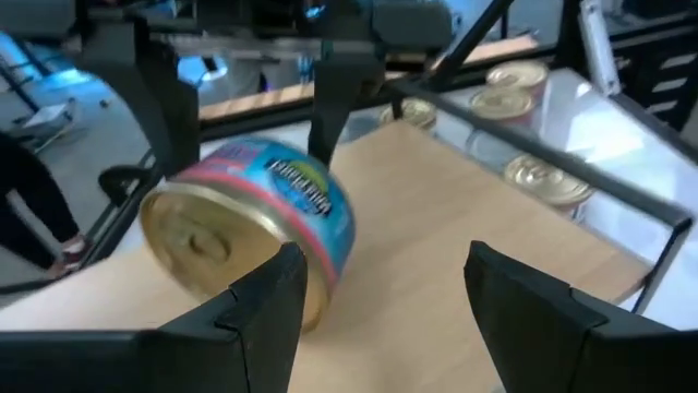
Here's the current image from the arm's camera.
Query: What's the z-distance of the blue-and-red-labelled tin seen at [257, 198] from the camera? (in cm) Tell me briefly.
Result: Close to 11.5 centimetres.
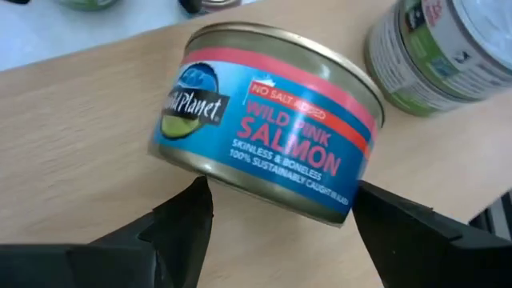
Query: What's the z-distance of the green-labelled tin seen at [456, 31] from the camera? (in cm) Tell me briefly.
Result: Close to 11.9 centimetres.
